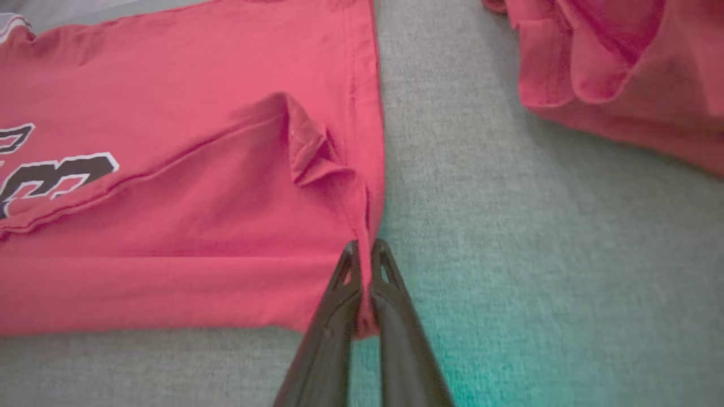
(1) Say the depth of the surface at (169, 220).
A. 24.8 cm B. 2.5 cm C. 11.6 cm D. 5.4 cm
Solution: C
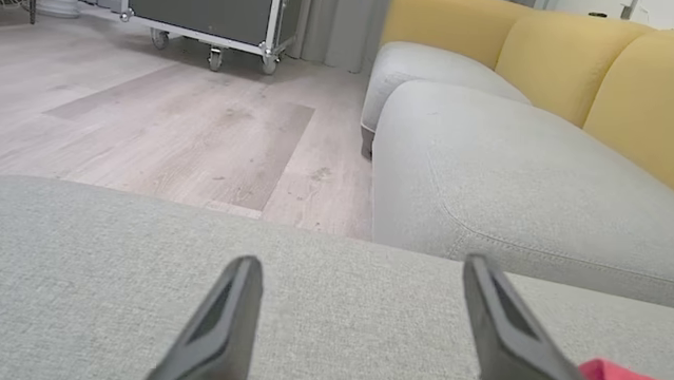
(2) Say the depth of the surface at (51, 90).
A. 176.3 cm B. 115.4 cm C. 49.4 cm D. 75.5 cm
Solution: A
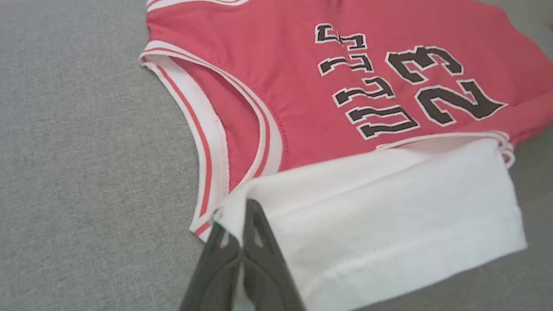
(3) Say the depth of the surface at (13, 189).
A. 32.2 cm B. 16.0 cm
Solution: B
